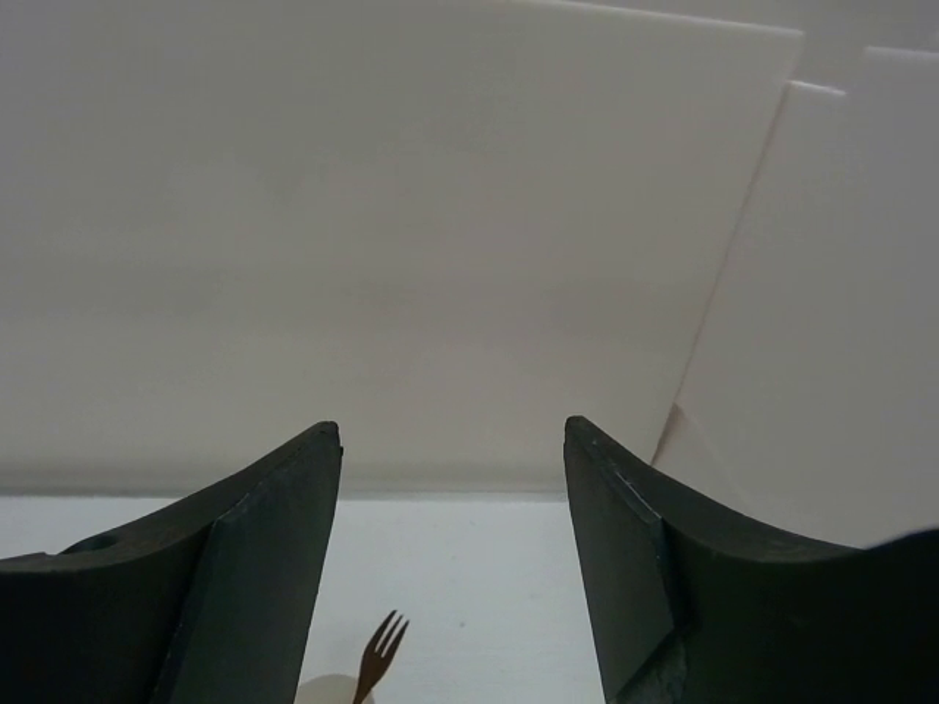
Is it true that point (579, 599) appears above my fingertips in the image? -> No
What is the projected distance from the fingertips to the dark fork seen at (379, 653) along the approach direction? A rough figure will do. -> 27 millimeters
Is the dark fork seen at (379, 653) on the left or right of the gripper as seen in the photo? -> Left
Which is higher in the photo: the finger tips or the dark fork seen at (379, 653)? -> The finger tips
